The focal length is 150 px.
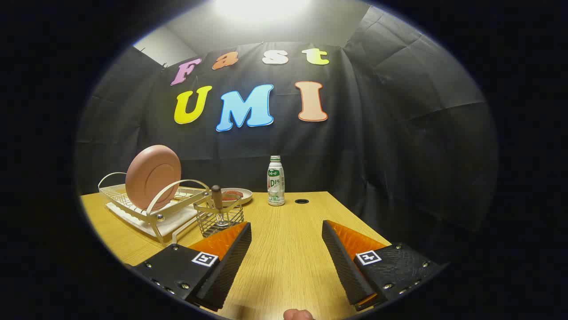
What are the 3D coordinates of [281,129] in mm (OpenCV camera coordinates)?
(-36, -210, 711)

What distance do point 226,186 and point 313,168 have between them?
0.475 metres

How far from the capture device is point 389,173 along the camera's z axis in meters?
0.549

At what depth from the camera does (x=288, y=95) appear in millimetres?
709

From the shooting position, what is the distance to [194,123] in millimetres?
728

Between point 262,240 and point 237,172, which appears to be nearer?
point 262,240

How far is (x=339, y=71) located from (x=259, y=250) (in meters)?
1.079

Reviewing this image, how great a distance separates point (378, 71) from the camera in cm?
49.5

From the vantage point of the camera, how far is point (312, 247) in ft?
0.725

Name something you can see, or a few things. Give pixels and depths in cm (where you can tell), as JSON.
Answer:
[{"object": "wooden table", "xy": [284, 253], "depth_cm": 20.5}, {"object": "shallow dish", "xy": [238, 194]}, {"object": "small wire basket", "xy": [220, 218]}, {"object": "pink plate", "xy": [153, 177]}, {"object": "white wire dish rack", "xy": [150, 211]}, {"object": "spoon", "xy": [217, 198], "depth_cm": 22.5}]

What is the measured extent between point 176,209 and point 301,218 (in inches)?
12.38

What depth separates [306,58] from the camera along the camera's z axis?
2.350 feet

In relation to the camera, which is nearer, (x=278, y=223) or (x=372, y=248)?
(x=372, y=248)

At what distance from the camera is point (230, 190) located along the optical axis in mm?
636

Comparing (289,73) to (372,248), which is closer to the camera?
(372,248)

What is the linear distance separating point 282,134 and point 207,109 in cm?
51.7

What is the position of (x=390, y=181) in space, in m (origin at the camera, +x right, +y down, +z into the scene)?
(0.465, 0.079, 0.543)

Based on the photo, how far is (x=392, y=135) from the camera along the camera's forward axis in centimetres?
52.1
